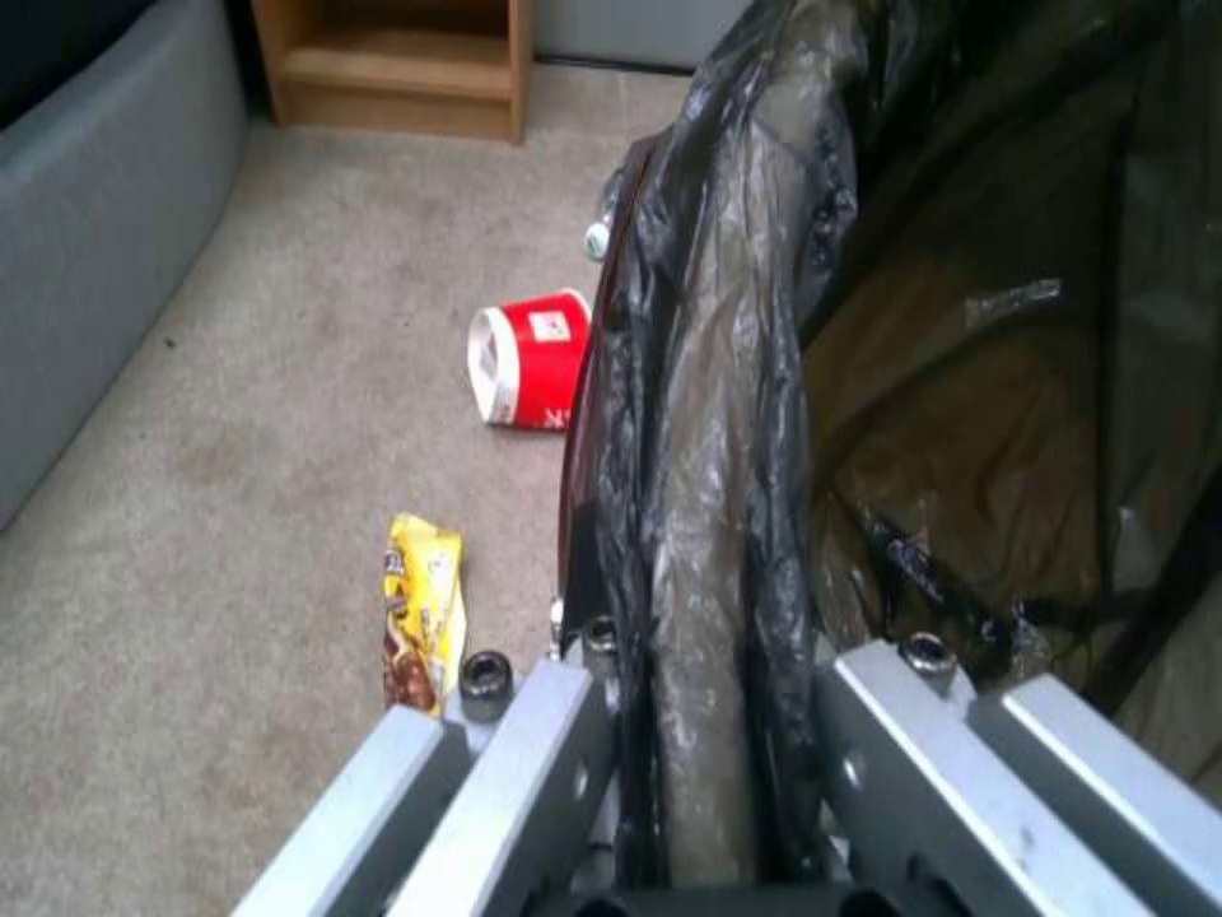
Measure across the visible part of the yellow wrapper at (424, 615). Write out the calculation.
Physical size: about 6.2 cm
Opposite edges: (386, 615), (463, 615)
Size in pixels = 463 - 386 = 77 px
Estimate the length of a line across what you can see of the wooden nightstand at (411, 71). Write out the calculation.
Physical size: about 42.1 cm
Opposite edges: (266, 71), (528, 71)
Size in pixels = 528 - 266 = 262 px
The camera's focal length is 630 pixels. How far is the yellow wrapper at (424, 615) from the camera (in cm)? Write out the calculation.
Depth = focal length * physical size / size in pixels = 630 * 6.2 / 77 = 50.7 cm
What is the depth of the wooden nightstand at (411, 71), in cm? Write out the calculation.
Depth = focal length * physical size / size in pixels = 630 * 42.1 / 262 = 101.2 cm
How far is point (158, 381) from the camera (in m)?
0.658
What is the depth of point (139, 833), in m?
0.414
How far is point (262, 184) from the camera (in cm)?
90.4
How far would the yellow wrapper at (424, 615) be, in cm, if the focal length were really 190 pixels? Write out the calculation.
Depth = focal length * physical size / size in pixels = 190 * 6.2 / 77 = 15.3 cm
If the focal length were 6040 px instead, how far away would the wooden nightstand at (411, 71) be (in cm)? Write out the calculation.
Depth = focal length * physical size / size in pixels = 6040 * 42.1 / 262 = 970.5 cm
